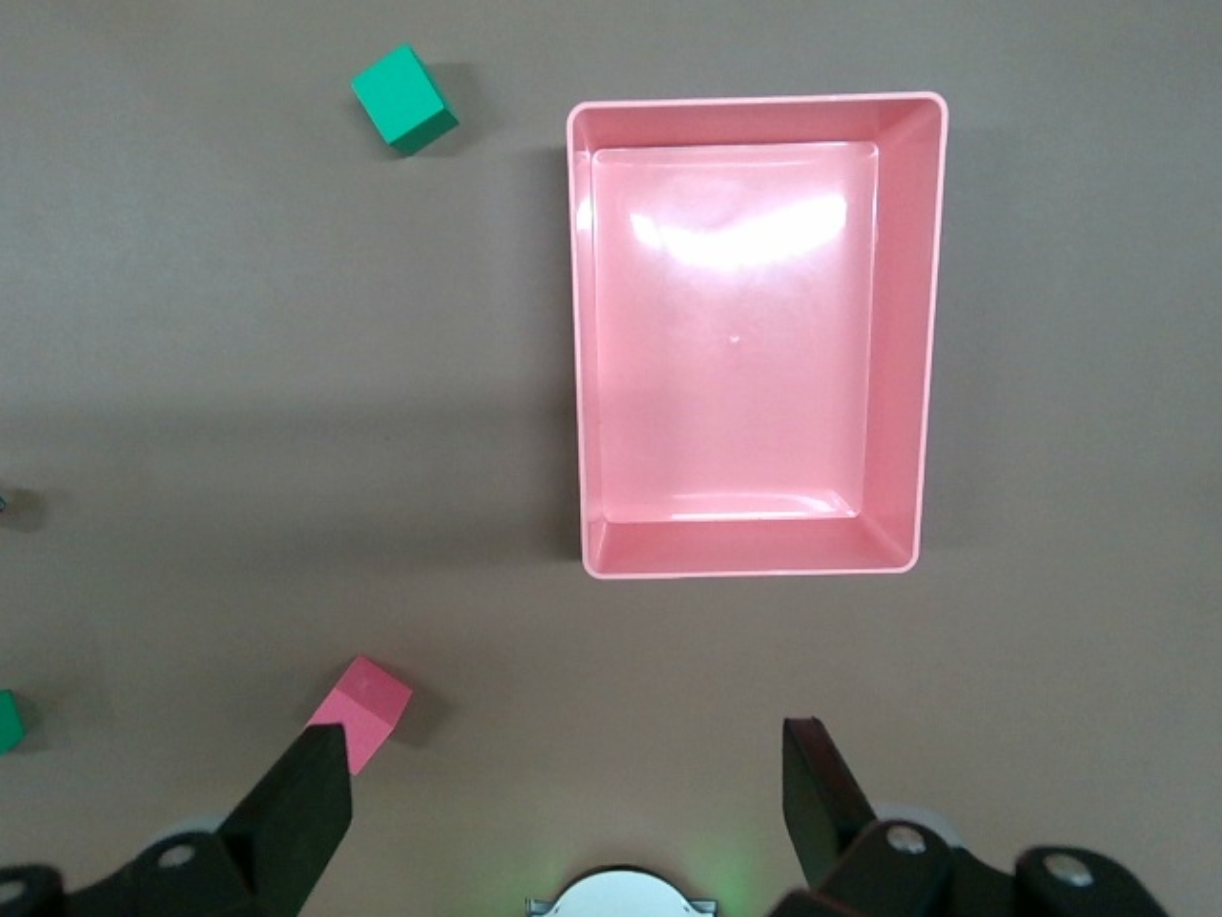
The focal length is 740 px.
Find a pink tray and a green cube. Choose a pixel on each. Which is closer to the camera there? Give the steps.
Pink tray: at (757, 234), depth ≈ 57.2 cm
Green cube: at (396, 90), depth ≈ 50.8 cm
Compare the depths: 50.8 < 57.2
Closer to the camera: green cube
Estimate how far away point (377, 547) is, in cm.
63.9
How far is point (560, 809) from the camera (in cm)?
69.9
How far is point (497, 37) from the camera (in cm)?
54.3
